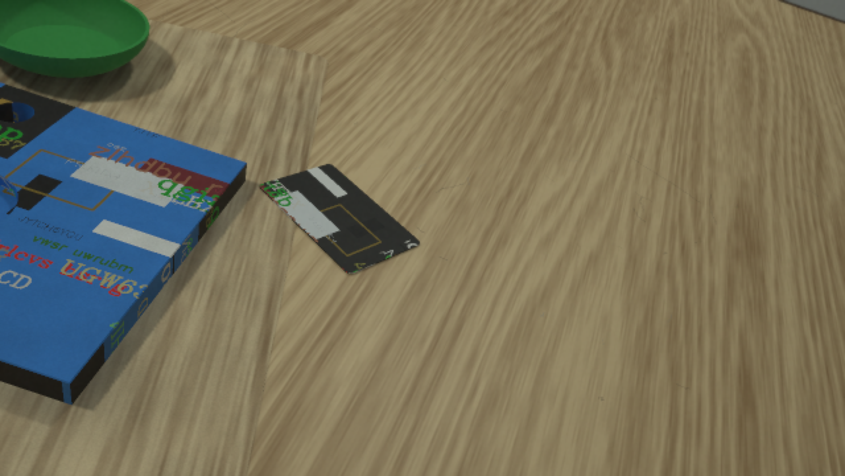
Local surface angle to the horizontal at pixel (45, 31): 1°
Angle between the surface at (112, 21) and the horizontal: 46°
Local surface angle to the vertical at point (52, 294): 90°
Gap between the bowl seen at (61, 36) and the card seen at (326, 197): 12.6 centimetres
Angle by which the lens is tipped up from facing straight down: 52°
